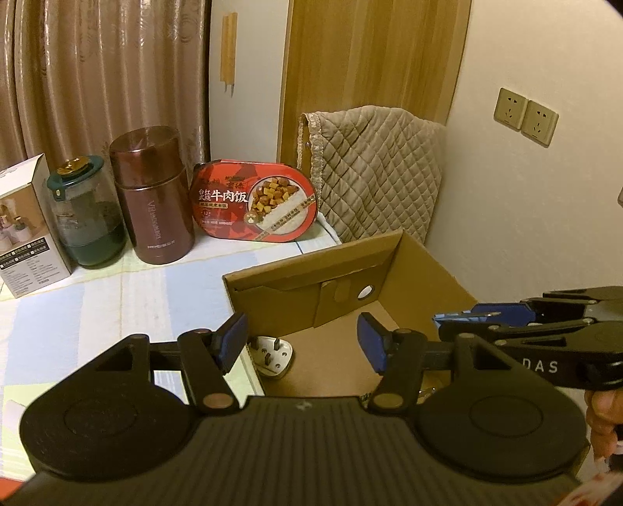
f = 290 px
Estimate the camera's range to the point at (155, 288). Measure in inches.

15.3

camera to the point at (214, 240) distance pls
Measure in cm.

48.2

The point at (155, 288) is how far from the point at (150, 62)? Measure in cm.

101.3

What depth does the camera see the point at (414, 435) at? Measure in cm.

4.8

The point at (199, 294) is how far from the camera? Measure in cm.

39.2

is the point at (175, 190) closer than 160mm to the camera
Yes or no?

no

